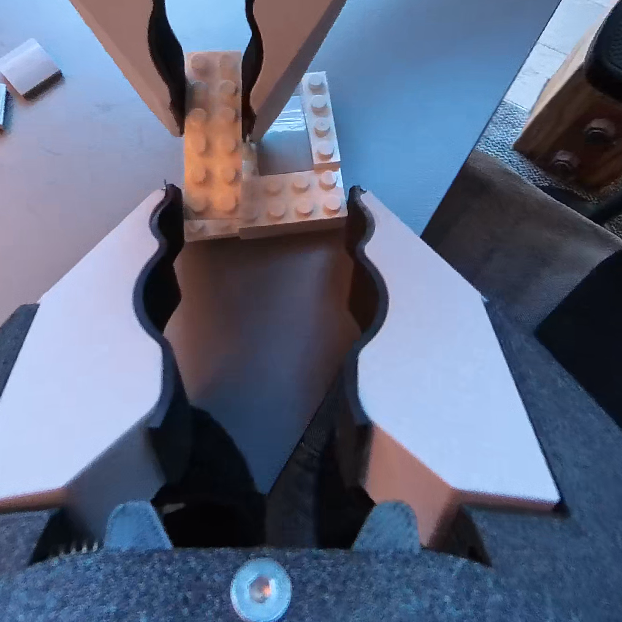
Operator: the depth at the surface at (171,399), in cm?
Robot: Around 7.5 centimetres.
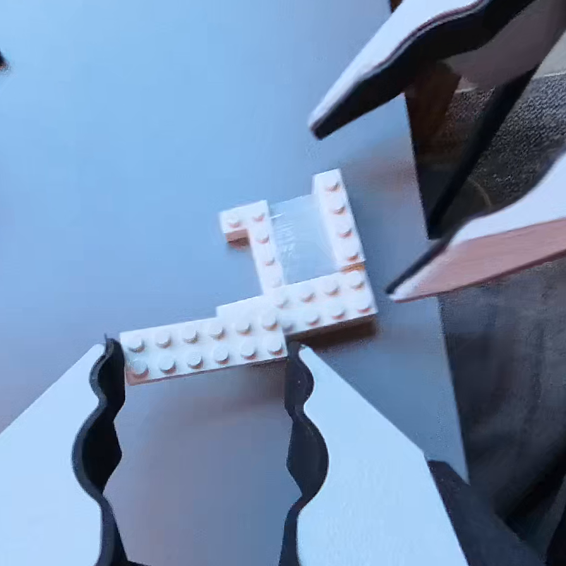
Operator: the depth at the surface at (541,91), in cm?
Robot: Around 109.0 centimetres.
